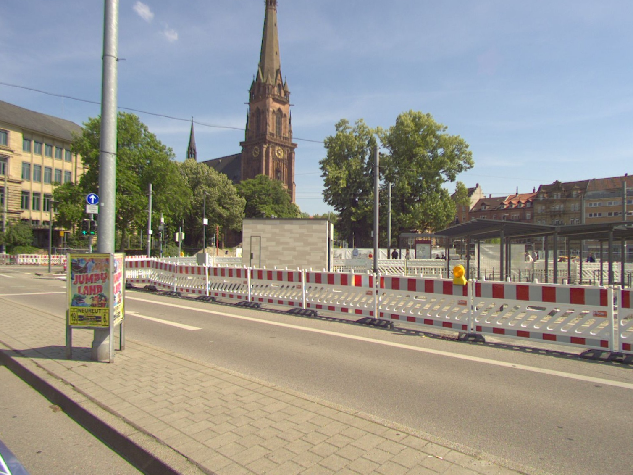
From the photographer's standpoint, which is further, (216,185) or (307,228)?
(216,185)

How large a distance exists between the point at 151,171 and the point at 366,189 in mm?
29668

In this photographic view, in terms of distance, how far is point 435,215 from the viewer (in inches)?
2095

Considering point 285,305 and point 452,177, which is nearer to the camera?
point 285,305

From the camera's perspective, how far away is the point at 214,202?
218ft

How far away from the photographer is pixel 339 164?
216 ft

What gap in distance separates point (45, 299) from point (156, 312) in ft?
18.1

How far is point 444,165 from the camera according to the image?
174 feet

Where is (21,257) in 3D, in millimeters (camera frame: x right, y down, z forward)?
(-30679, 2004, 44270)

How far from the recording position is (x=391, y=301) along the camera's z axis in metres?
14.8

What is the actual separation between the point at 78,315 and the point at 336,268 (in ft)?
48.4

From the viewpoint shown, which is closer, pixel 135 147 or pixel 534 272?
pixel 534 272

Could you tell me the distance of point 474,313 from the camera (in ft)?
34.9

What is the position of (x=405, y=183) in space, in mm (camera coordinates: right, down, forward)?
(11362, -6650, 52735)

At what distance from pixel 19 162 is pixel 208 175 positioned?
90.5 ft

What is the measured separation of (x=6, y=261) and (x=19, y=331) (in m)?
49.7

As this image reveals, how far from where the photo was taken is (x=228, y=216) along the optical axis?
6922cm

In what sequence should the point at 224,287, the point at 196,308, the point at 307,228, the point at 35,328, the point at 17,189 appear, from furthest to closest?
1. the point at 17,189
2. the point at 224,287
3. the point at 307,228
4. the point at 196,308
5. the point at 35,328

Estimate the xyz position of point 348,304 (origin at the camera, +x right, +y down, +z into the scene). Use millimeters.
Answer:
(966, 1921, 12416)

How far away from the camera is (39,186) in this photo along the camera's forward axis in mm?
67897

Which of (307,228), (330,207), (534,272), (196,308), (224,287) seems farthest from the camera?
(330,207)

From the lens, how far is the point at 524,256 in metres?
21.3

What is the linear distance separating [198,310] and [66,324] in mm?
3507
